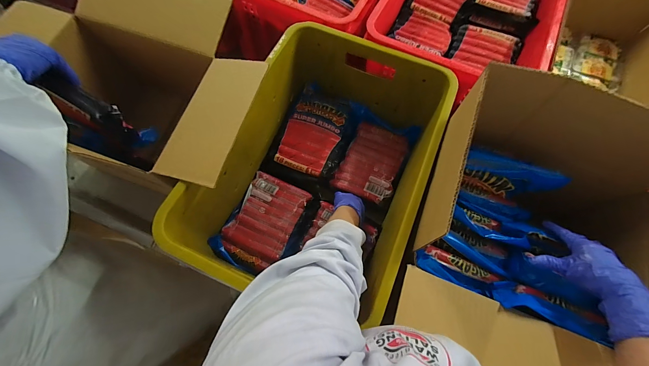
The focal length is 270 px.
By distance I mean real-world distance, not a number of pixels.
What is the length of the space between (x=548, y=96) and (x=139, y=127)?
2.942 ft

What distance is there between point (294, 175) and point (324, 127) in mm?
137

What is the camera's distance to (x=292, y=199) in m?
0.64

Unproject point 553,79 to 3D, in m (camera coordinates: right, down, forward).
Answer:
(0.315, -0.142, 0.376)

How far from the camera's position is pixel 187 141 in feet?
1.49

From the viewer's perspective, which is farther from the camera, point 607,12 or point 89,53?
point 607,12

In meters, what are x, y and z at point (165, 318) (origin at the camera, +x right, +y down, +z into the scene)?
(-0.433, 0.368, 0.747)

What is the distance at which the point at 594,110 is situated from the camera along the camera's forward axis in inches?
15.35

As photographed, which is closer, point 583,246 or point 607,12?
point 583,246

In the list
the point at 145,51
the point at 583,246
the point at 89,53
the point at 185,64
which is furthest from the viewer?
the point at 185,64

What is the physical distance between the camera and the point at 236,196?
0.61 m

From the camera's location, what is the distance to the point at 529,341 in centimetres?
35.7

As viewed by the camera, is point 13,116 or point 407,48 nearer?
point 13,116

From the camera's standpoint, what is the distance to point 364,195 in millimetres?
638

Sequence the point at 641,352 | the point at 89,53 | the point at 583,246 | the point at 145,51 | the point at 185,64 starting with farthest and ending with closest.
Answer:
1. the point at 185,64
2. the point at 145,51
3. the point at 89,53
4. the point at 583,246
5. the point at 641,352

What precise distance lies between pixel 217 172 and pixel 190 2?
1.186 ft

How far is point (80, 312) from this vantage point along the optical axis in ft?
1.76

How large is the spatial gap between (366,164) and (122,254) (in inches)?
25.40

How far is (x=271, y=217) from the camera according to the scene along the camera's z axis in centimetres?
62.0

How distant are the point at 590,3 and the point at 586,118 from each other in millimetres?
782

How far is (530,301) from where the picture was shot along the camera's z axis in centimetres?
38.7

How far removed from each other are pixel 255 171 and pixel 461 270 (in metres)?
0.47

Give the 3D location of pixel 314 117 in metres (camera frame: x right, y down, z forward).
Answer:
(-0.026, -0.160, 0.670)
